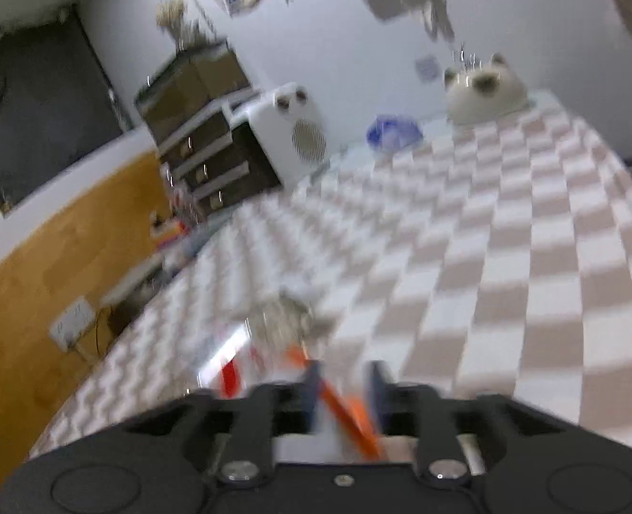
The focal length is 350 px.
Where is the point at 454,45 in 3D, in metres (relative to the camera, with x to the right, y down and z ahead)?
(0.316, -0.515, 0.690)

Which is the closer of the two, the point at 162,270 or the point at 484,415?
the point at 484,415

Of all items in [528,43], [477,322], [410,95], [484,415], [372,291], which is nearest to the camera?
[484,415]

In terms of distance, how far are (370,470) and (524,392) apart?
0.143 m

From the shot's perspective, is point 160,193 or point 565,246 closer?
point 565,246

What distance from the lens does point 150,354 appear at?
0.452m

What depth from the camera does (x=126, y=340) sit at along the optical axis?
0.525 meters

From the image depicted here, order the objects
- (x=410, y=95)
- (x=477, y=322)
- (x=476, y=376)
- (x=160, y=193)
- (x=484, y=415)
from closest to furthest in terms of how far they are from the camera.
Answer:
1. (x=484, y=415)
2. (x=476, y=376)
3. (x=477, y=322)
4. (x=410, y=95)
5. (x=160, y=193)

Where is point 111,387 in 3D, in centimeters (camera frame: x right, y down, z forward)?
(-30.2, 18.0, 42.6)

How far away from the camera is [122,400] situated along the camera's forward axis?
1.229 feet

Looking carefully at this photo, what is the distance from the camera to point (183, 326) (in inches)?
18.47

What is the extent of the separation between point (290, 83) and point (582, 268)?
948 mm

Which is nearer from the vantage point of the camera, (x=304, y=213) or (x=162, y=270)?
(x=304, y=213)

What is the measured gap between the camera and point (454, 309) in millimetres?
235

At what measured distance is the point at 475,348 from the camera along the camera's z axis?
19.6 cm

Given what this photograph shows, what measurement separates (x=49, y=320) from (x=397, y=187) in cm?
106.1

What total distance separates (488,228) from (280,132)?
1.869 feet

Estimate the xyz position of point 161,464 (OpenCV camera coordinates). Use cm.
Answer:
(-3.0, 3.7, 5.3)

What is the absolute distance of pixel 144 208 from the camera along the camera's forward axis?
47.51 inches

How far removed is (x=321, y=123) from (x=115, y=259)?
82.0 centimetres

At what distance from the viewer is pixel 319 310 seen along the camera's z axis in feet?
1.078

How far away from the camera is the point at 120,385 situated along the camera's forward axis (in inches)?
16.40

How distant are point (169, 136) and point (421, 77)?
2.435 ft
